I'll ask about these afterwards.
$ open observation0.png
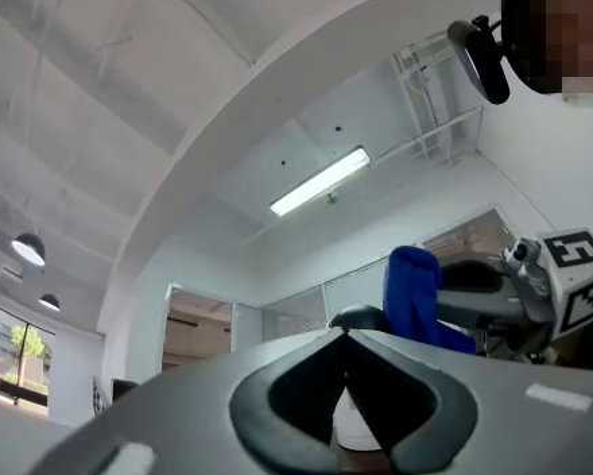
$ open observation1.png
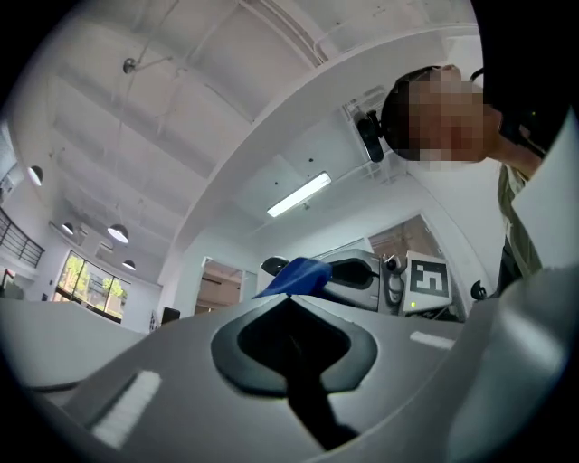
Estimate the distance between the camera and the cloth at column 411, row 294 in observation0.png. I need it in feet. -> 0.4
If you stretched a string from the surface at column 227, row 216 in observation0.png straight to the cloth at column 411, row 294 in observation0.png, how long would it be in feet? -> 11.8
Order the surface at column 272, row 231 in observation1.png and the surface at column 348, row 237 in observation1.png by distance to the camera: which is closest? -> surface at column 348, row 237 in observation1.png
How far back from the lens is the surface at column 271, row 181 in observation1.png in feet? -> 8.8
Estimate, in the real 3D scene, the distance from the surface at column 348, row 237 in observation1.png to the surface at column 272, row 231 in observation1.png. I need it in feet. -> 6.9
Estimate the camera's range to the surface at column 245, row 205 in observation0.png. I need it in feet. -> 10.7
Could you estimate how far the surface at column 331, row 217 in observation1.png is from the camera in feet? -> 9.0
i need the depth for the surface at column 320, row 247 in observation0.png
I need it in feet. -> 9.7
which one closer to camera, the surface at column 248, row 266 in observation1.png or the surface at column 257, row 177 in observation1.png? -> surface at column 257, row 177 in observation1.png
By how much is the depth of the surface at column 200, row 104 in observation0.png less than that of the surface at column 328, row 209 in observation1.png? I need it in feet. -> 3.2
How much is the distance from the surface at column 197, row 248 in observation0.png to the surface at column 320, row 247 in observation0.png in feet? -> 5.8
